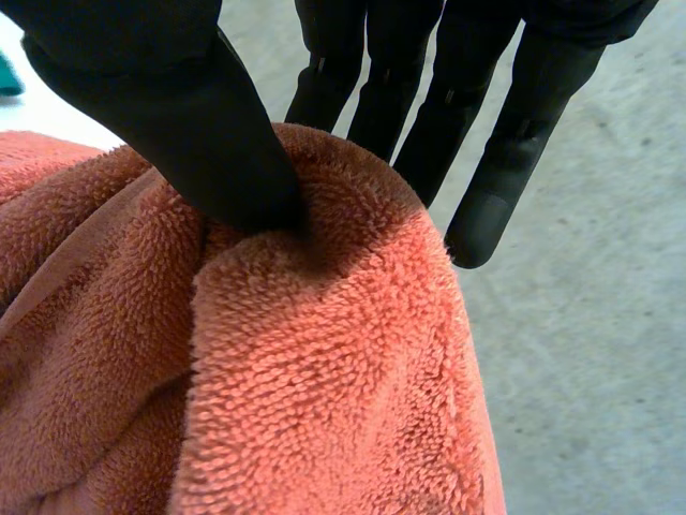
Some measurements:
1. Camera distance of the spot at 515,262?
652 millimetres
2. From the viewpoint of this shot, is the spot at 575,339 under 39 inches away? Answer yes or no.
yes
